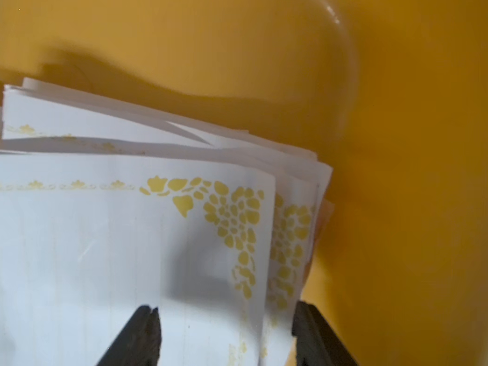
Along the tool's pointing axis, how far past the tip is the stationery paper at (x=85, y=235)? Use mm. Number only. 12
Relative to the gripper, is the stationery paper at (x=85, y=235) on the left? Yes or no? yes
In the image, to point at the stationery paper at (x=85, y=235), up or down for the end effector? up
